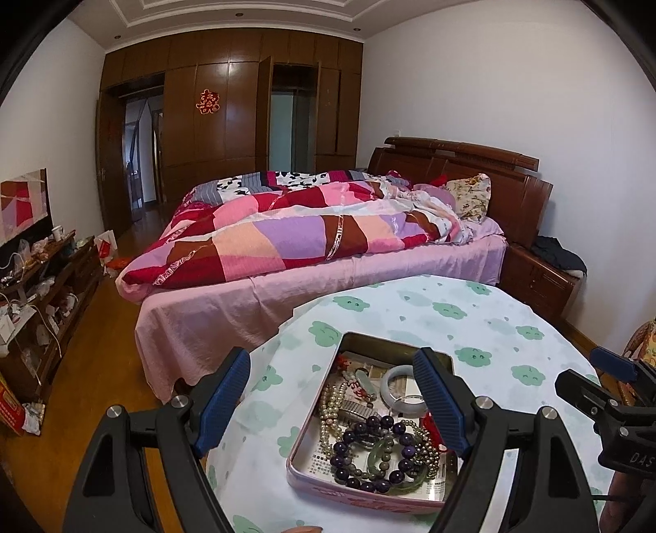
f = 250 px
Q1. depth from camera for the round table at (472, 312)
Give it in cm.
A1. about 43.7 cm

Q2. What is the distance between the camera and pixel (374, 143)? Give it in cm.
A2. about 292.1 cm

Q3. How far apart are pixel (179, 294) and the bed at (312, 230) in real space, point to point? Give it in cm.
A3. about 51.7 cm

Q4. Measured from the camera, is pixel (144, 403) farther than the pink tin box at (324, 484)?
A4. yes

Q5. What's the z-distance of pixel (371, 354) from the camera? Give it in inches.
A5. about 13.0 in

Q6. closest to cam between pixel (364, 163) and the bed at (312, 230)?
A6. the bed at (312, 230)

